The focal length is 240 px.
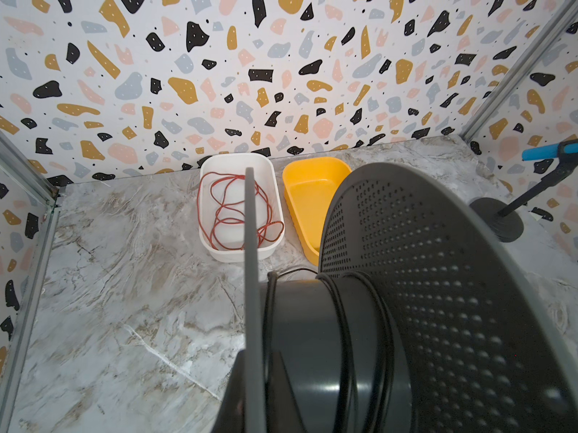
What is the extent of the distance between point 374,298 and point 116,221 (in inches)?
22.22

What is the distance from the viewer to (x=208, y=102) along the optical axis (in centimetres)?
51.3

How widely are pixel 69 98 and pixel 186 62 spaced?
225 millimetres

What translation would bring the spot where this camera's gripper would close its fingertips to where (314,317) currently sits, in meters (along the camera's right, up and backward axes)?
(0.022, 0.013, -0.016)

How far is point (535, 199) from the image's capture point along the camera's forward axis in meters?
0.724

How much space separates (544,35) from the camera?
0.657m

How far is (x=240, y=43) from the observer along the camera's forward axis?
0.453 m

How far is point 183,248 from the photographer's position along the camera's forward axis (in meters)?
0.484

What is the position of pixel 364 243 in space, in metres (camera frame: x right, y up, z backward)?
(0.038, -0.014, -0.130)

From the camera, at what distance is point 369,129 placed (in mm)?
723

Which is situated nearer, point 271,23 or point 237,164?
point 271,23

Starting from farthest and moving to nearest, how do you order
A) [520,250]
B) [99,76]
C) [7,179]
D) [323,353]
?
[520,250]
[7,179]
[99,76]
[323,353]

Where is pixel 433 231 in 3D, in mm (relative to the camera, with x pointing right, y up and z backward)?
(46, -5, -85)

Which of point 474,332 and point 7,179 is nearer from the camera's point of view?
point 474,332

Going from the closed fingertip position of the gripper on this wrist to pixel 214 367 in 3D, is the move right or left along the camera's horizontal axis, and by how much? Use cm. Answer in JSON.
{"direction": "left", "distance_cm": 11.2}

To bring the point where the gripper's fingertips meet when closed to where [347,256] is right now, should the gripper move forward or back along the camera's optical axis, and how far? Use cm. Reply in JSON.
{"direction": "forward", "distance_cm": 5.7}

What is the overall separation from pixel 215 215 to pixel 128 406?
34.6 cm

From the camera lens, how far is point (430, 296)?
0.285ft

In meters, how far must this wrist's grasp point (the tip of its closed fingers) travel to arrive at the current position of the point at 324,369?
0.026

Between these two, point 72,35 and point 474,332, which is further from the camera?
point 72,35

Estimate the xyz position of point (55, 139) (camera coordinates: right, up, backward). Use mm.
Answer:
(-480, 149, -456)

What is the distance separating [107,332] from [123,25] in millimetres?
474

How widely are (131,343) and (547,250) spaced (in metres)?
0.889

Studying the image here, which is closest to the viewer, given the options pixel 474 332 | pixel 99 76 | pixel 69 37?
pixel 474 332

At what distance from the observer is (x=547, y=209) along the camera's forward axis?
70.6 cm

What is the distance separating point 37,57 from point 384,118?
748 mm

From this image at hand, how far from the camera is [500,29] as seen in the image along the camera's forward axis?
615 mm
